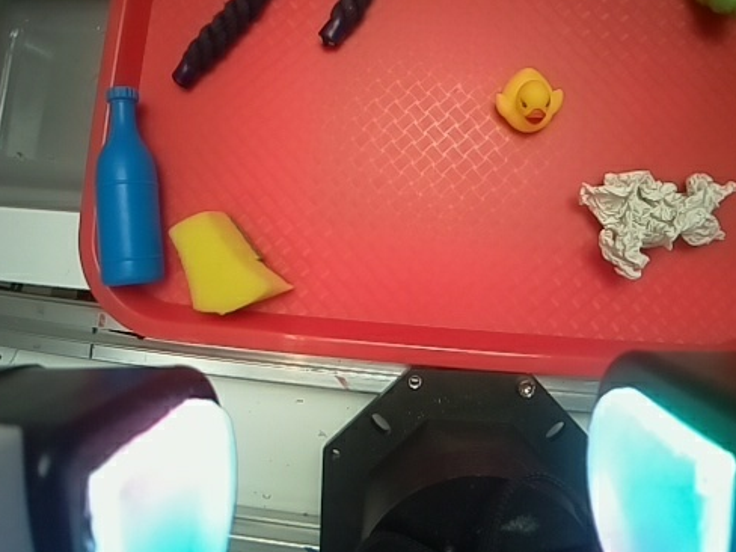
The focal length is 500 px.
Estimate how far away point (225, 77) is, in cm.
29.4
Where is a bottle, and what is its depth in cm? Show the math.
Pixel: (125, 196)
Edge pixels: (123, 86), (132, 283)
Span in the image = √((132 − 123)² + (283 − 86)²) = 197 px
True span ≈ 11.1 cm
Depth = focal length × true span ÷ span in the image = 500 × 11.1 ÷ 197 = 28.2 cm
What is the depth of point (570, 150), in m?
0.284
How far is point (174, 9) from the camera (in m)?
0.300
